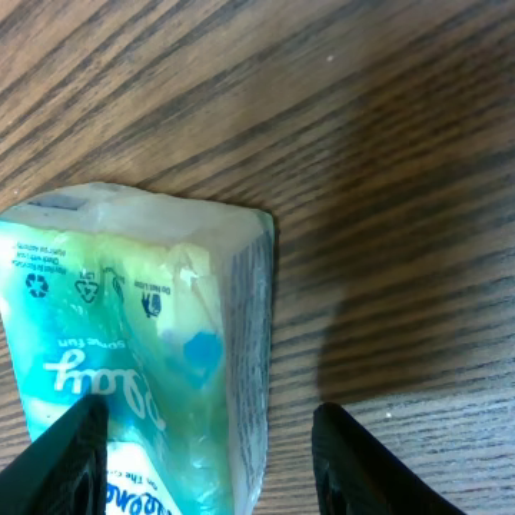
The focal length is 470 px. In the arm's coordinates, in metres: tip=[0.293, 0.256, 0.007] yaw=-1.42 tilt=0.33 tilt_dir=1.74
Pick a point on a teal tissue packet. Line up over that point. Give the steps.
Teal tissue packet: pixel (132, 344)
Spot straight below the gripper: (220, 425)
Gap right in the picture ≈ -0.014 m
Gap up in the picture ≈ 0.021 m
Picture right, in the arm's axes = (cos(yaw), sin(yaw)) = (cos(-1.42), sin(-1.42)) = (0.150, -0.989)
Picture up, in the arm's axes = (-sin(yaw), cos(yaw)) = (0.989, 0.150)
Move = gap right × picture right + gap up × picture up = -0.014 × (0.150, -0.989) + 0.021 × (0.989, 0.150) = (0.019, 0.017) m
Goal = tip + move = (0.293, 0.256) + (0.019, 0.017) = (0.312, 0.273) m
Length of the move = √(0.019² + 0.017²) = 0.025 m
Lined up before the move (within 0.02 m)? 0.025 ≥ 0.02, so no
